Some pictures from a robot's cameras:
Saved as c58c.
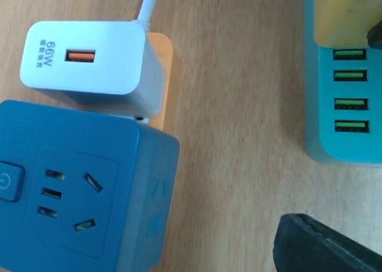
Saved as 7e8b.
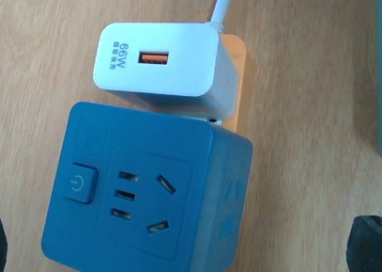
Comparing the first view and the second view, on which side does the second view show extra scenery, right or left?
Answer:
left
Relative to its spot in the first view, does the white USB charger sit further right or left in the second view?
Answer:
right
